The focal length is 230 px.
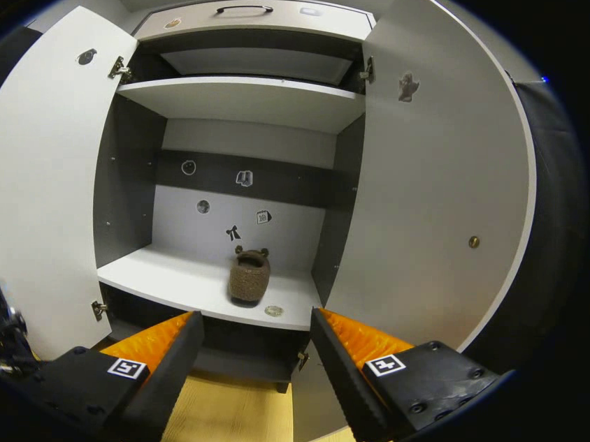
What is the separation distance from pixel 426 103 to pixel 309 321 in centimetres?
41.5

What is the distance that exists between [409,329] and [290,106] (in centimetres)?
46.2

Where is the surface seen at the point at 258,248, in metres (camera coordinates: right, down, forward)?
(-0.102, 0.088, 0.621)

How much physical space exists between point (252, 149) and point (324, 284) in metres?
0.431

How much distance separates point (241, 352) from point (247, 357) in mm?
22

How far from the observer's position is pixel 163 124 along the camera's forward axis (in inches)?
20.34

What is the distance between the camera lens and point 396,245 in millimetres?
215

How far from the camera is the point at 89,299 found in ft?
0.929

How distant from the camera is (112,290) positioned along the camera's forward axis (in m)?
0.372

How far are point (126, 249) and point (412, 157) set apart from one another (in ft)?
2.036

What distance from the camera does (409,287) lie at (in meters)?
0.176

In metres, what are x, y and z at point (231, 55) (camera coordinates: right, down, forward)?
(-0.139, -0.489, 0.412)

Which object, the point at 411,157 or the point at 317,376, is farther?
the point at 317,376

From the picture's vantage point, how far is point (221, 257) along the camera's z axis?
616 millimetres

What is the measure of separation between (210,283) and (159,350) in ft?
1.320

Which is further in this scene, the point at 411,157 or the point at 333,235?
the point at 333,235

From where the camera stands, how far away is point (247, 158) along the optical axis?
0.578m

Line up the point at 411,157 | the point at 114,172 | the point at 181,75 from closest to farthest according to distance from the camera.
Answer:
1. the point at 411,157
2. the point at 114,172
3. the point at 181,75

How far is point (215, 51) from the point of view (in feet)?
1.251

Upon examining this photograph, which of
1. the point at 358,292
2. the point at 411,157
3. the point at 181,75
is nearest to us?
the point at 411,157

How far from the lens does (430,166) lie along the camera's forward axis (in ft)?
0.562

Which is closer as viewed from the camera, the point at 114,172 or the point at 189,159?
the point at 114,172

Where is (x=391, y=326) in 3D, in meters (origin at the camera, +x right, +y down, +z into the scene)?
(0.098, 0.114, 0.181)
